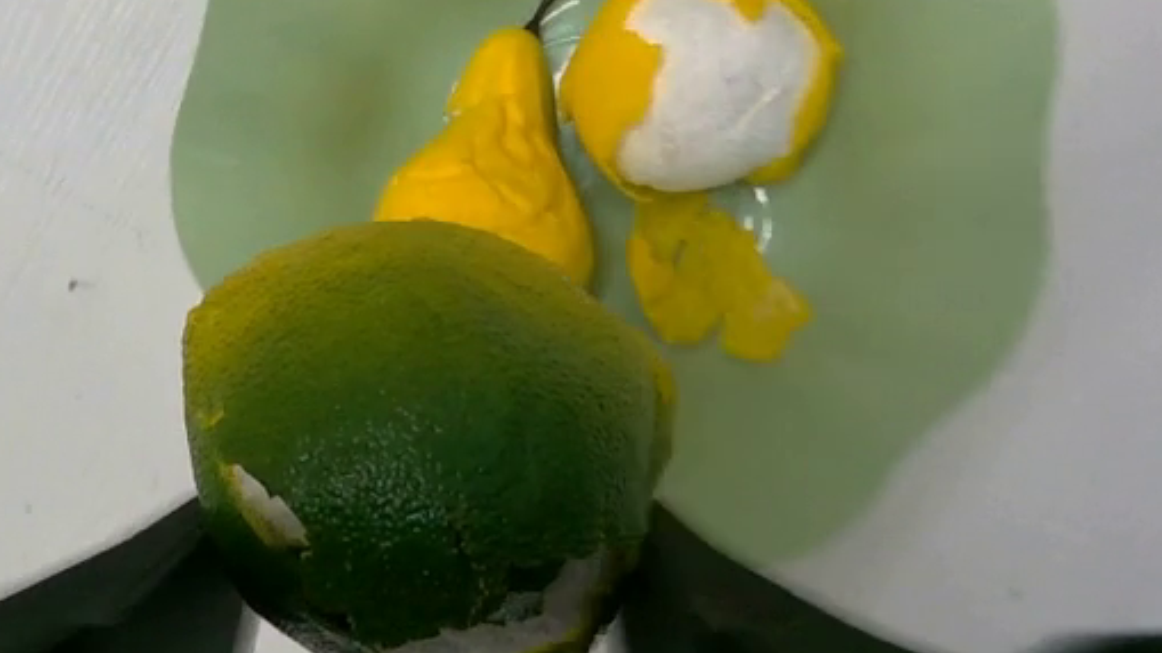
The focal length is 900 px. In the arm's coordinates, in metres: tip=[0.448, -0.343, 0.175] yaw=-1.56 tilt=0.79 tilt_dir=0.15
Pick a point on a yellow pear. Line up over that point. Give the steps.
Yellow pear: pixel (491, 170)
Where the gripper would land: (429, 495)
Gap right in the picture ≈ -0.001 m
Gap up in the picture ≈ 0.066 m
Picture right, in the arm's axes = (cos(yaw), sin(yaw)) = (cos(-1.56), sin(-1.56)) = (0.011, -1.000)
Picture up, in the arm's axes = (-sin(yaw), cos(yaw)) = (1.000, 0.011)
Move = gap right × picture right + gap up × picture up = -0.001 × (0.011, -1.000) + 0.066 × (1.000, 0.011) = (0.066, 0.002) m
Target = tip + move = (0.448, -0.343) + (0.066, 0.002) = (0.514, -0.341) m
Distance to move = √(0.066² + 0.002²) = 0.066 m
Lined up before moving (within 0.02 m)? 0.066 ≥ 0.02, so no
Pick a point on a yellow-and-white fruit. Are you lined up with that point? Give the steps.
Yellow-and-white fruit: pixel (708, 78)
Where the gripper would land: (429, 495)
Gap right in the picture ≈ 0.053 m
Gap up in the picture ≈ 0.087 m
Picture right, in the arm's axes = (cos(yaw), sin(yaw)) = (cos(-1.56), sin(-1.56)) = (0.011, -1.000)
Picture up, in the arm's axes = (-sin(yaw), cos(yaw)) = (1.000, 0.011)
Move = gap right × picture right + gap up × picture up = 0.053 × (0.011, -1.000) + 0.087 × (1.000, 0.011) = (0.088, -0.052) m
Target = tip + move = (0.448, -0.343) + (0.088, -0.052) = (0.536, -0.395) m
Distance to move = √(0.088² + (-0.052)²) = 0.102 m
Lined up (within 0.02 m)? 0.102 ≥ 0.02, so no
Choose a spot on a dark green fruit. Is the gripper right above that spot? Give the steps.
Dark green fruit: pixel (423, 441)
Where the gripper would land: (429, 495)
Gap right in the picture ≈ 0.009 m
Gap up in the picture ≈ 0.018 m
Picture right, in the arm's axes = (cos(yaw), sin(yaw)) = (cos(-1.56), sin(-1.56)) = (0.011, -1.000)
Picture up, in the arm's axes = (-sin(yaw), cos(yaw)) = (1.000, 0.011)
Move = gap right × picture right + gap up × picture up = 0.009 × (0.011, -1.000) + 0.018 × (1.000, 0.011) = (0.018, -0.009) m
Target = tip + move = (0.448, -0.343) + (0.018, -0.009) = (0.466, -0.352) m
Distance to move = √(0.018² + (-0.009)²) = 0.02012 m
Lined up (within 0.02 m)? 0.02012 ≥ 0.02, so no
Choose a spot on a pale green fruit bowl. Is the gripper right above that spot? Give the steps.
Pale green fruit bowl: pixel (937, 181)
Where the gripper would land: (429, 495)
Gap right in the picture ≈ 0.113 m
Gap up in the picture ≈ 0.063 m
Picture right, in the arm's axes = (cos(yaw), sin(yaw)) = (cos(-1.56), sin(-1.56)) = (0.011, -1.000)
Picture up, in the arm's axes = (-sin(yaw), cos(yaw)) = (1.000, 0.011)
Move = gap right × picture right + gap up × picture up = 0.113 × (0.011, -1.000) + 0.063 × (1.000, 0.011) = (0.064, -0.112) m
Target = tip + move = (0.448, -0.343) + (0.064, -0.112) = (0.512, -0.455) m
Distance to move = √(0.064² + (-0.112)²) = 0.129 m
Lined up (within 0.02 m)? 0.129 ≥ 0.02, so no
